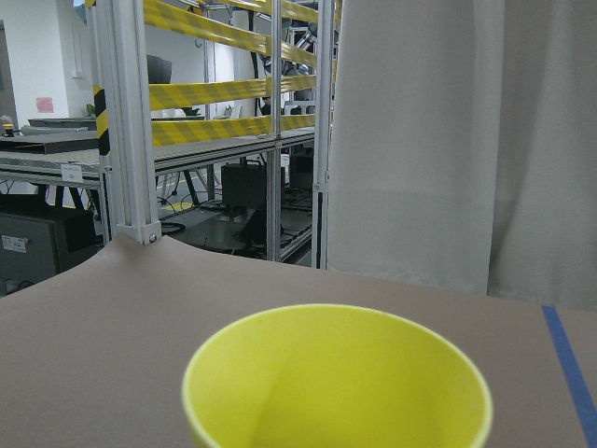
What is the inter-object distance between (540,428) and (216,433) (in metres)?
0.218

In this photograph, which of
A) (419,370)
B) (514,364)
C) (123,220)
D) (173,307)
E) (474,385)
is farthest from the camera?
(123,220)

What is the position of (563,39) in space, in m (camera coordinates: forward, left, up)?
(0.565, -0.348, 0.244)

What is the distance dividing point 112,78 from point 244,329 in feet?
1.652

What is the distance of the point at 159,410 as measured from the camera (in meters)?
0.263

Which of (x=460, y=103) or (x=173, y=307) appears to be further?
(x=460, y=103)

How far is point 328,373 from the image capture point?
137mm

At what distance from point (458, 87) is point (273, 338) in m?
0.587

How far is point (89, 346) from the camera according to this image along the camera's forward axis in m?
0.327

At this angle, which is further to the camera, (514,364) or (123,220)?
(123,220)

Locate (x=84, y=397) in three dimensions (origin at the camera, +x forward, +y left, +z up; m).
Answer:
(0.273, 0.135, -0.108)

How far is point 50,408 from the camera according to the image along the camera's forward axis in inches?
10.33

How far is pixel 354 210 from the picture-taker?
712 millimetres

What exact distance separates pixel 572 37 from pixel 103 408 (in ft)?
2.187

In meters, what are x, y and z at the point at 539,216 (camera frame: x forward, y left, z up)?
(0.639, -0.356, 0.014)

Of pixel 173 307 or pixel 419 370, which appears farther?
pixel 173 307

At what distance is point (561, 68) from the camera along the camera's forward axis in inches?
22.70

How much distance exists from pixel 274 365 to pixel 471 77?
23.34 inches

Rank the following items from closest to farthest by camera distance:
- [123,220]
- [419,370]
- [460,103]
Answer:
[419,370] < [123,220] < [460,103]

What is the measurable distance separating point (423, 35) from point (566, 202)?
1.037 ft

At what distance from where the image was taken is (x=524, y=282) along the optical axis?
68.0 cm

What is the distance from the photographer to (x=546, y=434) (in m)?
0.238

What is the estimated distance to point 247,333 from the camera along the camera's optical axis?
125 mm
